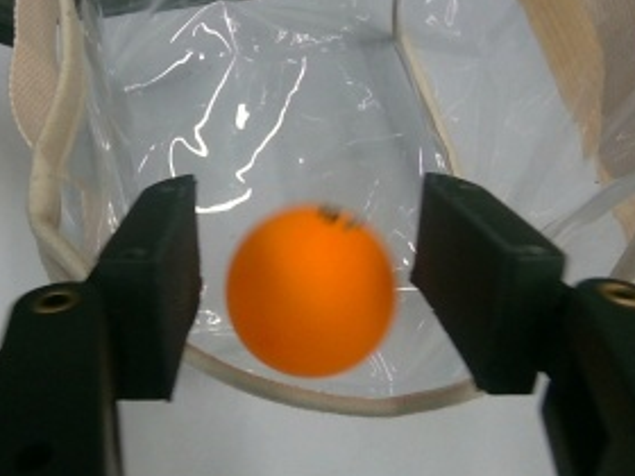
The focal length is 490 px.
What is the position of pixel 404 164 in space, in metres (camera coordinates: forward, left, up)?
(0.351, -0.060, 0.052)

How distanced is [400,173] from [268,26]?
15.4cm

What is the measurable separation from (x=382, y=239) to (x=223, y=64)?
0.575 ft

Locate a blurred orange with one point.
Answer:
[311,291]

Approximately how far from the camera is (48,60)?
174mm

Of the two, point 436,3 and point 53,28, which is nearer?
point 53,28

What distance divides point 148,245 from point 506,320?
0.186 feet

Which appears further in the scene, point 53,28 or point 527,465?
point 527,465

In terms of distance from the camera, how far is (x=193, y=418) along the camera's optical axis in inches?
11.39

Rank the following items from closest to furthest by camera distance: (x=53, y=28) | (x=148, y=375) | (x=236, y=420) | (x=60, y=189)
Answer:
(x=148, y=375)
(x=60, y=189)
(x=53, y=28)
(x=236, y=420)

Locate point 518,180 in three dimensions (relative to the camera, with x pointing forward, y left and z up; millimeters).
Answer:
(354, -138, 40)

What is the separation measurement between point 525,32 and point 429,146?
134mm

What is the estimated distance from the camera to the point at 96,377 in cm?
5.7

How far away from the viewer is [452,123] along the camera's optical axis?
36.3 cm

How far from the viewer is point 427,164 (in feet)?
1.155

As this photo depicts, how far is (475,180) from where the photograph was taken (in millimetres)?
347

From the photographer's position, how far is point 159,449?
0.282 metres

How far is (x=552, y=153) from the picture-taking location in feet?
1.196
